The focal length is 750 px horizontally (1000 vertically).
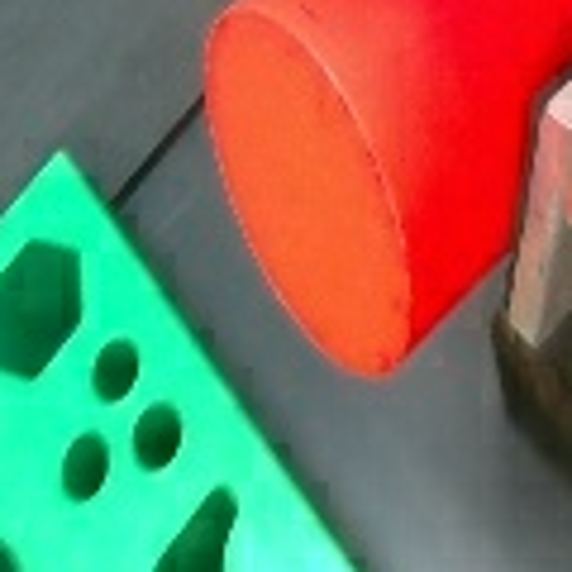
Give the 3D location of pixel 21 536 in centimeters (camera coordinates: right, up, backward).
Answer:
(-10.4, -7.5, -30.9)

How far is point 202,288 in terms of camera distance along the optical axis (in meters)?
0.379

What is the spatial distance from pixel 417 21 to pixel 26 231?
0.928 feet

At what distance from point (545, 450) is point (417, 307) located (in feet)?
0.638

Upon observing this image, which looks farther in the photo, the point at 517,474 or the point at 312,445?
the point at 312,445

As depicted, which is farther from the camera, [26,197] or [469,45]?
[26,197]

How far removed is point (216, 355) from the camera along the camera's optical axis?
36.4cm

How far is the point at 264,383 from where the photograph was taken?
351mm

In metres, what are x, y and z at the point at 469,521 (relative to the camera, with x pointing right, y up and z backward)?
(0.076, -0.073, -0.298)

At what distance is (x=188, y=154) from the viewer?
1.345ft

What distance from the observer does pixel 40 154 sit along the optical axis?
1.301ft

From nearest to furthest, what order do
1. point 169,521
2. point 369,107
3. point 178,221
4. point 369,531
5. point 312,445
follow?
point 369,107, point 169,521, point 369,531, point 312,445, point 178,221

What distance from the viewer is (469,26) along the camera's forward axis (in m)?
0.116

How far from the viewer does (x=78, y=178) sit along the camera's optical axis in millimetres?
361

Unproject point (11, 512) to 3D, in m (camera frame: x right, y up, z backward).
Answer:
(-0.109, -0.069, -0.314)

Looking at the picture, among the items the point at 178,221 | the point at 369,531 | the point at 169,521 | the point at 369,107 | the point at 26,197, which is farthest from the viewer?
the point at 178,221

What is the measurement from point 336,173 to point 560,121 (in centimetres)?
3.4

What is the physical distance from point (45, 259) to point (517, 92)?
0.288m

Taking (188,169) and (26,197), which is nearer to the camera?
(26,197)

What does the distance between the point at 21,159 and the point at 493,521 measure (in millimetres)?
265

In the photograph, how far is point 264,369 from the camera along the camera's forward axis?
0.353 metres

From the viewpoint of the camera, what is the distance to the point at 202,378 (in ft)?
0.997
